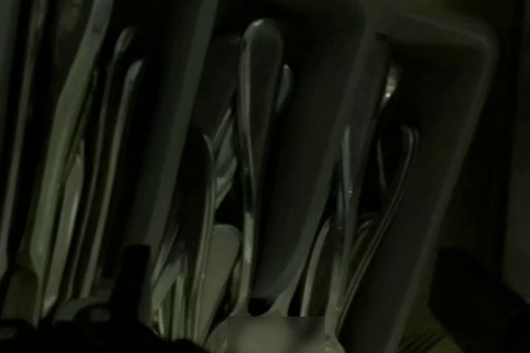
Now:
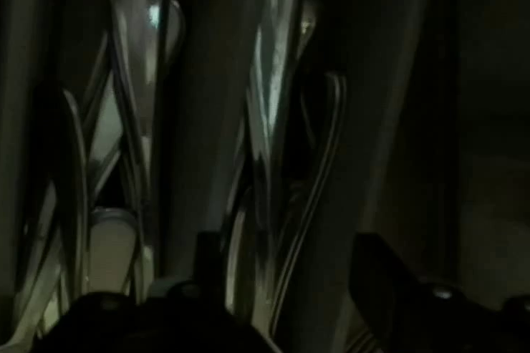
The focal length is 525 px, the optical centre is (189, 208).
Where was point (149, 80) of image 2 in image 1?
[262, 131]
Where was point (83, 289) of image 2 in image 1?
[197, 284]
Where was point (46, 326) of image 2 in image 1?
[165, 309]
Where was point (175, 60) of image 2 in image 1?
[283, 113]
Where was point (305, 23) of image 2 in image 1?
[388, 86]
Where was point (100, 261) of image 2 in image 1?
[211, 263]
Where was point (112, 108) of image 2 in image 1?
[231, 147]
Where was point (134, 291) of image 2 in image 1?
[233, 289]
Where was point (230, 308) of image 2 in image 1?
[305, 309]
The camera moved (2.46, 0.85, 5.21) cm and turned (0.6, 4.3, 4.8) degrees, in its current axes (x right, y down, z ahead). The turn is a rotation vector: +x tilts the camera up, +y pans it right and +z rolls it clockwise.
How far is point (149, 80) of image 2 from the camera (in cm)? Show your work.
Match in image 1: (262, 131)
Lens distortion: small
Without the rotation = (262, 131) rotated by (-0.6, -4.3, -4.8) degrees = (216, 133)
Parallax in x = 216 - 149 = 67 px
Pixels from centre = 216 - 189 = 27 px
Depth = (focal length * move right - pixels from centre * move ahead) / parallax = (525 * 2.46 - 27 * 5.21) / 67 = (1291.5 - 140.67) / 67 = 1150.83 / 67 = 17.2 cm
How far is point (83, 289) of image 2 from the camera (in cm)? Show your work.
Match in image 1: (197, 284)
Lens distortion: small
Without the rotation = (197, 284) rotated by (-0.6, -4.3, -4.8) degrees = (164, 290)
Parallax in x = 164 - 83 = 81 px
Pixels from centre = 164 - 189 = -25 px
Depth = (focal length * move right - pixels from centre * move ahead) / parallax = (525 * 2.46 - (-25) * 5.21) / 81 = (1291.5 - (-130.25)) / 81 = 1421.75 / 81 = 17.6 cm
